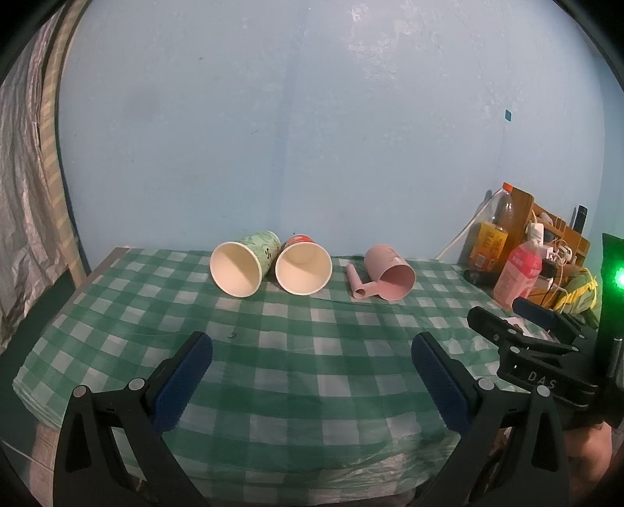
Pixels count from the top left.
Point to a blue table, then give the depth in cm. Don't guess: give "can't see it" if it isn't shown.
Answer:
can't see it
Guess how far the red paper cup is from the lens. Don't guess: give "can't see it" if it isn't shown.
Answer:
That's 42.4 centimeters.
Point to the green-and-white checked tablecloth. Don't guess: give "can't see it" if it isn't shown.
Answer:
296,366
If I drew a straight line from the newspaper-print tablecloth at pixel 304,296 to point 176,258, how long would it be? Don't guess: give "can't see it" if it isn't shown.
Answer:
can't see it
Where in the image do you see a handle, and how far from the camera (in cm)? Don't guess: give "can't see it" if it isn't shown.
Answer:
355,280, 41.8 centimeters
